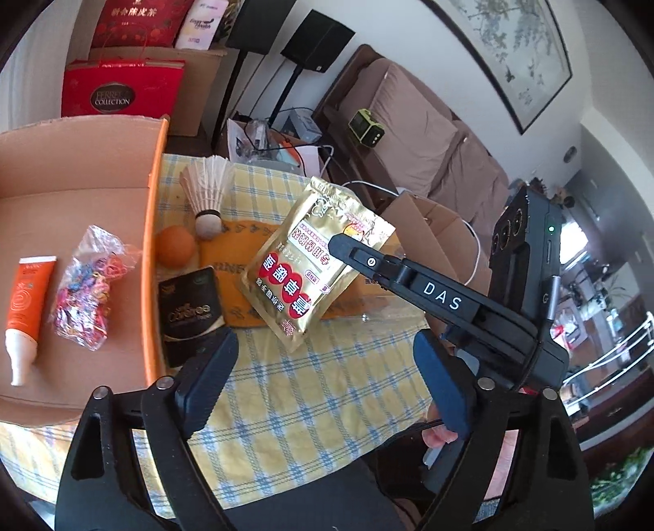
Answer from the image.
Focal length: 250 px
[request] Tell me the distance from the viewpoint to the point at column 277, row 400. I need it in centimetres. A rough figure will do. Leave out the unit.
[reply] 19
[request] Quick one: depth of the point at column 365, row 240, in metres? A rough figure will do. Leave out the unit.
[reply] 0.18
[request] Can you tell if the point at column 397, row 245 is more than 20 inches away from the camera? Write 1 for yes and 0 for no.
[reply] 0
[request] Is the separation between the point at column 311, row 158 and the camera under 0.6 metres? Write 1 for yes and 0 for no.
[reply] 0
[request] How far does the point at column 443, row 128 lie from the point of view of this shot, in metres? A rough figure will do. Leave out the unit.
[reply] 1.00
